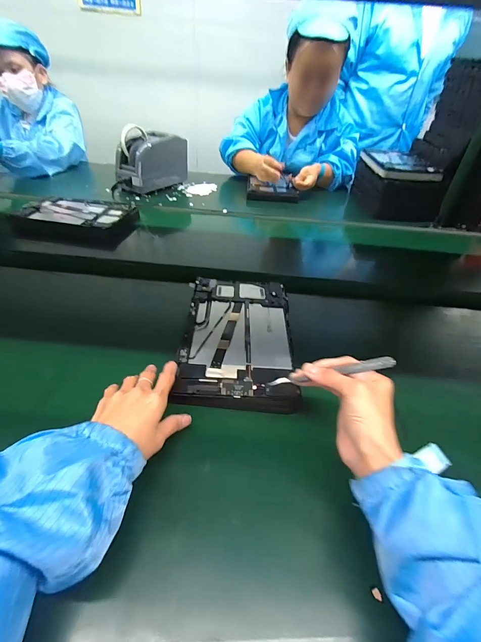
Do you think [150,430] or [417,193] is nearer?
[150,430]

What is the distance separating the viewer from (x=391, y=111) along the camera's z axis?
1.175 meters

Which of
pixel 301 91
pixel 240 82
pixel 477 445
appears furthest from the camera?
pixel 240 82

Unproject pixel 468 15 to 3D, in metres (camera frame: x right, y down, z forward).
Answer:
(0.790, -1.056, 1.060)

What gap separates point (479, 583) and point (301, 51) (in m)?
1.116

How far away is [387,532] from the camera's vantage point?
0.206 m

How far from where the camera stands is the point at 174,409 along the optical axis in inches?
13.15

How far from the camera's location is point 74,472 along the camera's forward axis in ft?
0.685

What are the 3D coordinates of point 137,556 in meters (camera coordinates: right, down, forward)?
(-0.087, 0.199, 0.259)

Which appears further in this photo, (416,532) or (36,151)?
(36,151)

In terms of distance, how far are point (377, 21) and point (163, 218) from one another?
966 millimetres

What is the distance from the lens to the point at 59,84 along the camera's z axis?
1.800m

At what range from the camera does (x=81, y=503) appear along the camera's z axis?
20.0 centimetres

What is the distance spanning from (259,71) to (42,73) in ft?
4.278

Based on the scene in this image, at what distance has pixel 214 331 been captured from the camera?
435 mm

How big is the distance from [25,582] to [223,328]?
1.027ft

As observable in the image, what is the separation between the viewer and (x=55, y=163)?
1.016 m

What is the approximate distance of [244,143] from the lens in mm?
1041

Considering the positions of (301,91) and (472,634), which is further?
(301,91)

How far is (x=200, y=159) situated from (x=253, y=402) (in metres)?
2.158

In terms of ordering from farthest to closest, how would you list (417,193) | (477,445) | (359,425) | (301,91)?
(301,91)
(417,193)
(477,445)
(359,425)

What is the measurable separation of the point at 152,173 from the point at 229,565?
3.038 feet

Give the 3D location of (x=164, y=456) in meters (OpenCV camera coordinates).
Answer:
(-0.074, 0.133, 0.299)
